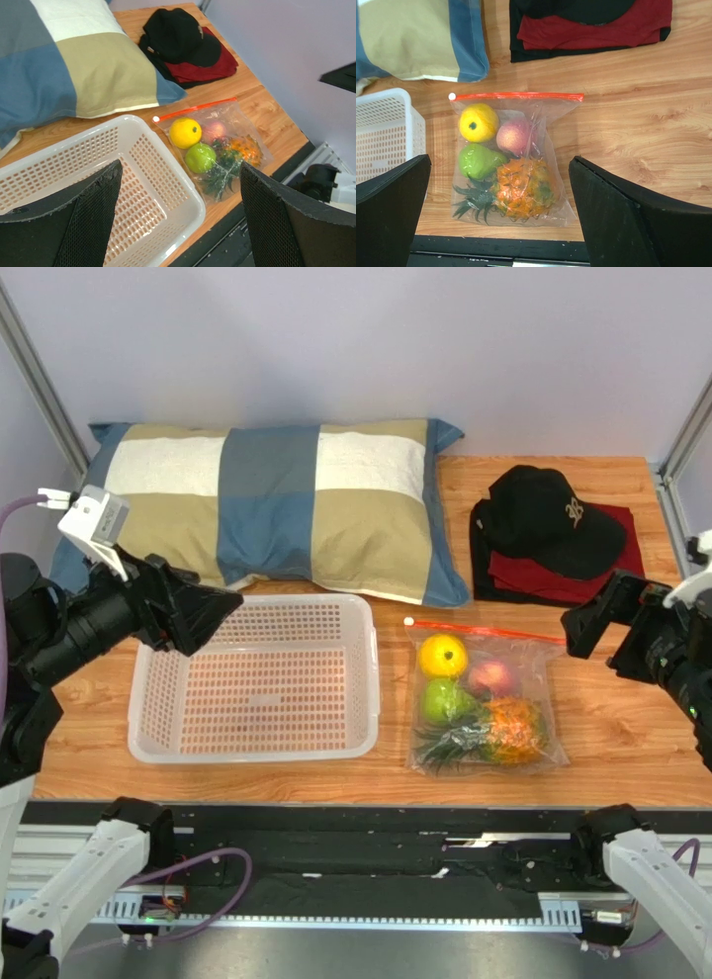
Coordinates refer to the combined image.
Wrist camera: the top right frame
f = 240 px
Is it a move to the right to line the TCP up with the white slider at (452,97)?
No.
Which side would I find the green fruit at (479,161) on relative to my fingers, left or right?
Left.
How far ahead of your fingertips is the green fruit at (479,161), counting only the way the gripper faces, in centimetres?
14.6 cm.
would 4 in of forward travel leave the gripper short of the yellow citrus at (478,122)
Yes.
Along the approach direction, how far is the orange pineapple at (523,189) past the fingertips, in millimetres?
84 mm.
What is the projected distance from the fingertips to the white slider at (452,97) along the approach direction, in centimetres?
29.3 cm.
